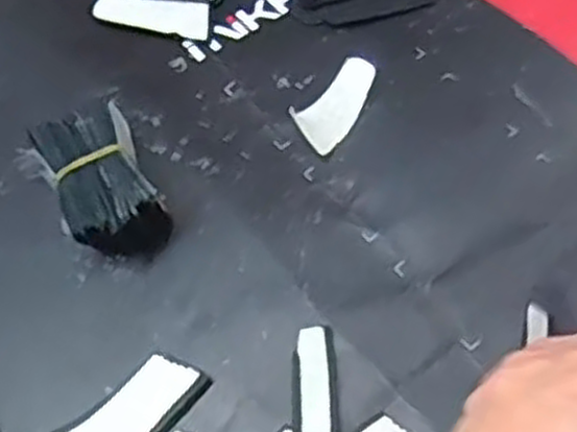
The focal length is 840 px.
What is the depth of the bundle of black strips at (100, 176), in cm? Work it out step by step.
Opposite edges: (70, 113), (135, 256)
Physical size ≈ 7.5 cm
Size in pixels = sqrt((135 - 70)^2 + (256 - 113)^2) = 157 px
Depth = focal length * physical size / size in pixels = 840 * 7.5 / 157 = 40.1 cm
